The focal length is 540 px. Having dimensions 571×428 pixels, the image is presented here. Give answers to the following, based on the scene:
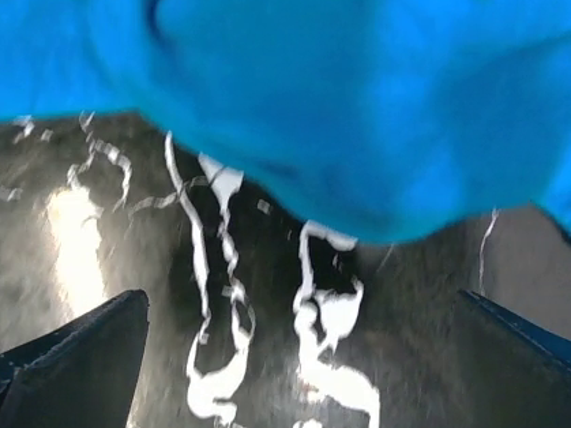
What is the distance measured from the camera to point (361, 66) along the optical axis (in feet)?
0.393

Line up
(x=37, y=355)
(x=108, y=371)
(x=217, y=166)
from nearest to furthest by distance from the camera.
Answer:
(x=37, y=355)
(x=108, y=371)
(x=217, y=166)

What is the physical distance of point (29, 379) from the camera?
0.289 ft

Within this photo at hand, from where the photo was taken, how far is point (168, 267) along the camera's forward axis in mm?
171

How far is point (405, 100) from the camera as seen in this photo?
12.3cm

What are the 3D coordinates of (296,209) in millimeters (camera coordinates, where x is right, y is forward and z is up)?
(3, 149, 1)

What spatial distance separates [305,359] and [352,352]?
0.016 metres

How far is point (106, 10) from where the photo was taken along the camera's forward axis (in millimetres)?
130

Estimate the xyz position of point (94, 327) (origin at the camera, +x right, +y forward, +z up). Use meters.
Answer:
(-0.041, 0.116, -0.025)

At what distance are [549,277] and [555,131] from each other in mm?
75

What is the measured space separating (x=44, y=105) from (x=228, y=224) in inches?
2.43

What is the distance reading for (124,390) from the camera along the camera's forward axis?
0.433 ft

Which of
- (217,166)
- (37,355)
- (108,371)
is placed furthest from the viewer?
(217,166)

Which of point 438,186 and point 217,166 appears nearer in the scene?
point 438,186

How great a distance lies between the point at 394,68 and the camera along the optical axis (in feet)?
0.392

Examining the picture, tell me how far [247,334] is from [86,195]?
67 millimetres

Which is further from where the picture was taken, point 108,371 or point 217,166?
point 217,166

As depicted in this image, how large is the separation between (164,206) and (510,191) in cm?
10.1

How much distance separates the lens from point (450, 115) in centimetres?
12.5

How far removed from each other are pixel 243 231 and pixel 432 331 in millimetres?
73

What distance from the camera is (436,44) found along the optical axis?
0.117 m

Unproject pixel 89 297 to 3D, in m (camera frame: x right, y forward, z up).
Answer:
(-0.063, 0.171, -0.027)

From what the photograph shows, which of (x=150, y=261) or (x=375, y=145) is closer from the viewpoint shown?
(x=375, y=145)
